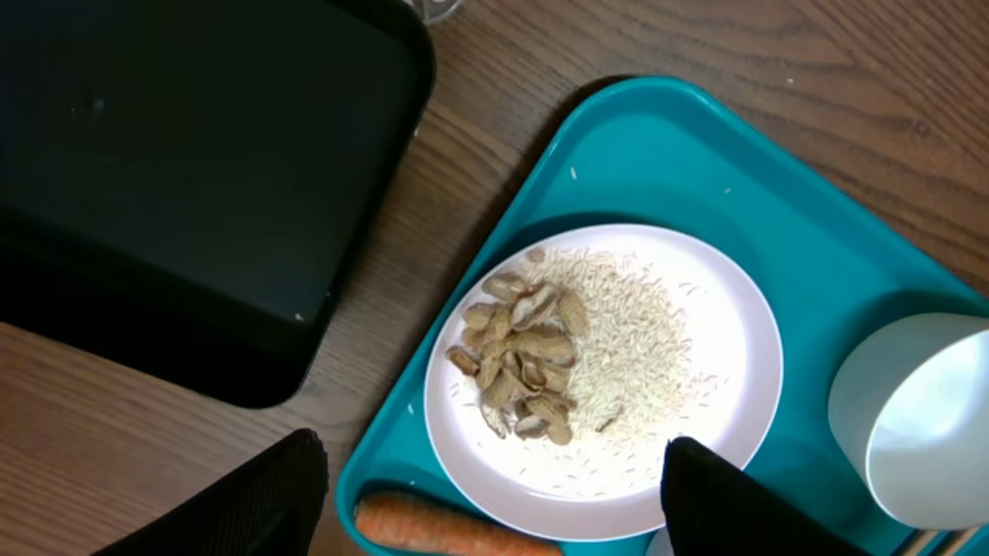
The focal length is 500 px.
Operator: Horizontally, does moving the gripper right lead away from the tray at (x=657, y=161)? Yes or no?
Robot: No
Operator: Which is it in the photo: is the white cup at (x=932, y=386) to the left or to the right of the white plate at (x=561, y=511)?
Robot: Right
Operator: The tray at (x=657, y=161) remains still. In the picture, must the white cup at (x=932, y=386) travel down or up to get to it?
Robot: Up
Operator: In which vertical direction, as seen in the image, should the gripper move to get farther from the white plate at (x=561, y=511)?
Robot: Up
